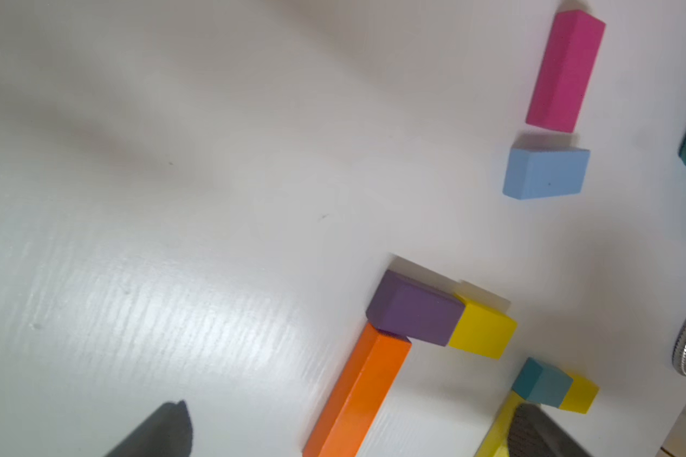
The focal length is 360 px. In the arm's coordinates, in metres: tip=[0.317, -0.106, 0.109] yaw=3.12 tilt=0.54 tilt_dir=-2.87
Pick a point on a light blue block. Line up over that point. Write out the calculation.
Light blue block: at (544, 174)
Spot straight below the gripper: (253, 273)
Gap right in the image ≈ 0.177 m
Gap up in the image ≈ 0.031 m
Image right, in the arm's axes = (cos(yaw), sin(yaw)) = (cos(3.12), sin(3.12)) = (-1.000, 0.022)
Image up, in the arm's axes = (-sin(yaw), cos(yaw)) = (-0.022, -1.000)
Move = gap right × image right + gap up × image up = 0.177 × (-1.000, 0.022) + 0.031 × (-0.022, -1.000) = (-0.178, -0.027) m
New position = tip + move = (0.317, -0.106) + (-0.178, -0.027) = (0.139, -0.133) m
Distance to move = √((-0.178)² + (-0.027)²) = 0.180 m
Lined up to begin with (within 0.02 m)? 0.180 ≥ 0.02, so no
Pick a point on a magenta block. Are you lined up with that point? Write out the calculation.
Magenta block: at (577, 30)
Spot straight below the gripper: (253, 273)
Gap right in the image ≈ 0.183 m
Gap up in the image ≈ 0.107 m
Image right, in the arm's axes = (cos(yaw), sin(yaw)) = (cos(3.12), sin(3.12)) = (-1.000, 0.022)
Image up, in the arm's axes = (-sin(yaw), cos(yaw)) = (-0.022, -1.000)
Move = gap right × image right + gap up × image up = 0.183 × (-1.000, 0.022) + 0.107 × (-0.022, -1.000) = (-0.185, -0.103) m
New position = tip + move = (0.317, -0.106) + (-0.185, -0.103) = (0.132, -0.209) m
Distance to move = √((-0.185)² + (-0.103)²) = 0.212 m
Lined up (within 0.02 m)? 0.212 ≥ 0.02, so no
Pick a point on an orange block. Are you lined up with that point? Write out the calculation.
Orange block: at (371, 368)
Spot straight below the gripper: (253, 273)
Gap right in the image ≈ 0.058 m
Gap up in the image ≈ -0.064 m
Image right, in the arm's axes = (cos(yaw), sin(yaw)) = (cos(3.12), sin(3.12)) = (-1.000, 0.022)
Image up, in the arm's axes = (-sin(yaw), cos(yaw)) = (-0.022, -1.000)
Move = gap right × image right + gap up × image up = 0.058 × (-1.000, 0.022) + (-0.064) × (-0.022, -1.000) = (-0.057, 0.065) m
New position = tip + move = (0.317, -0.106) + (-0.057, 0.065) = (0.260, -0.041) m
Distance to move = √((-0.057)² + 0.065²) = 0.086 m
Lined up (within 0.02 m)? 0.086 ≥ 0.02, so no
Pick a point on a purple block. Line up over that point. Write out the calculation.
Purple block: at (411, 309)
Spot straight below the gripper: (253, 273)
Gap right in the image ≈ 0.083 m
Gap up in the image ≈ -0.034 m
Image right, in the arm's axes = (cos(yaw), sin(yaw)) = (cos(3.12), sin(3.12)) = (-1.000, 0.022)
Image up, in the arm's axes = (-sin(yaw), cos(yaw)) = (-0.022, -1.000)
Move = gap right × image right + gap up × image up = 0.083 × (-1.000, 0.022) + (-0.034) × (-0.022, -1.000) = (-0.082, 0.036) m
New position = tip + move = (0.317, -0.106) + (-0.082, 0.036) = (0.235, -0.070) m
Distance to move = √((-0.082)² + 0.036²) = 0.090 m
Lined up to begin with (within 0.02 m)? 0.090 ≥ 0.02, so no
